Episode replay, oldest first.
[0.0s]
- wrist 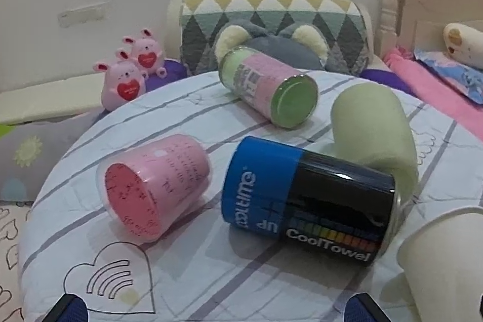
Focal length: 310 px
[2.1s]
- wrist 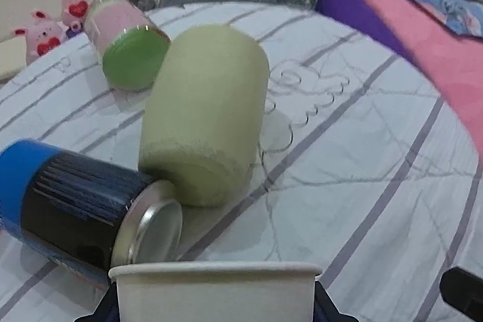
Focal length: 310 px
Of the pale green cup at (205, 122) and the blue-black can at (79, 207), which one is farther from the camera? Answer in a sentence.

Of the blue-black can at (79, 207) and the pale green cup at (205, 122), the one sitting further away is the pale green cup.

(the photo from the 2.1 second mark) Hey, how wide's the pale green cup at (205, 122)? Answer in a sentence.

In reality, the pale green cup at (205, 122) is 6.9 centimeters wide.

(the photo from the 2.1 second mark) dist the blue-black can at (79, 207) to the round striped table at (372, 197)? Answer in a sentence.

Measured in 3D, the distance from the blue-black can at (79, 207) to the round striped table at (372, 197) is 16.7 centimeters.

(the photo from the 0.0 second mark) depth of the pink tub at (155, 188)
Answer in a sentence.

From where the picture was taken, the pink tub at (155, 188) is about 18.7 centimeters away.

